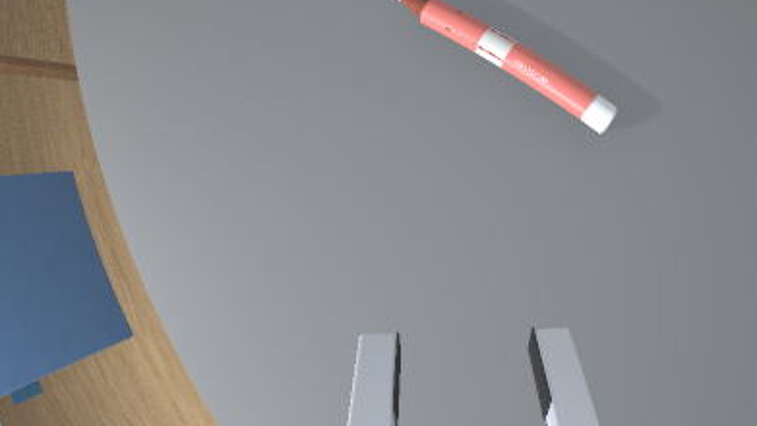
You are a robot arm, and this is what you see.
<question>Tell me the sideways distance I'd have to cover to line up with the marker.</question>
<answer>28 mm right.</answer>
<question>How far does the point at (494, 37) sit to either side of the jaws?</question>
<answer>20 mm right.</answer>
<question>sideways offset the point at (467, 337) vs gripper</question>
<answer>9 mm right.</answer>
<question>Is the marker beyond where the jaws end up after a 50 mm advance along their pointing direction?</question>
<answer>Yes.</answer>
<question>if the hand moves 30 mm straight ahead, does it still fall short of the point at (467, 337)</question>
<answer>Yes.</answer>
